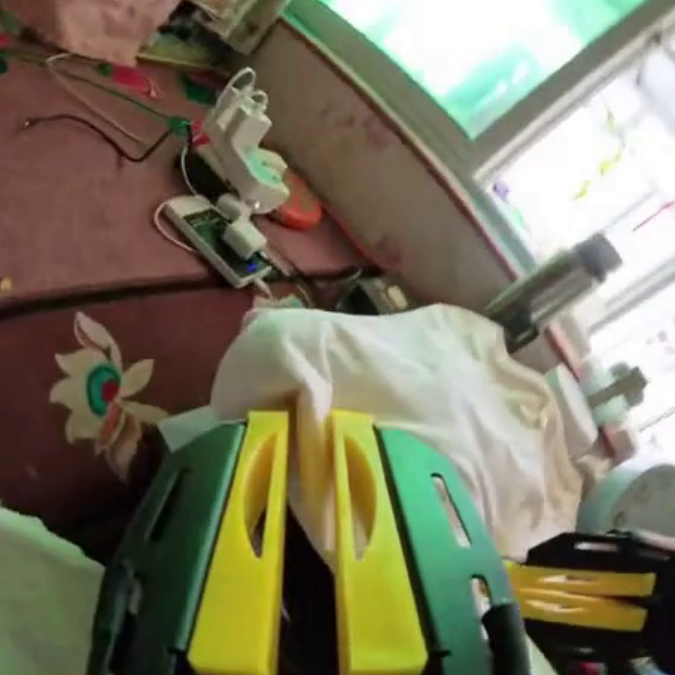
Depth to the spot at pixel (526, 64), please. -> 672 mm.
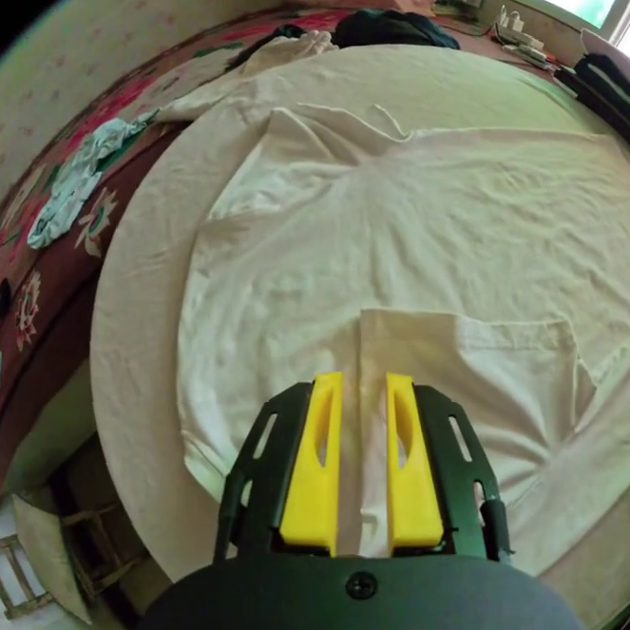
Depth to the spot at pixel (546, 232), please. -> 187 mm.
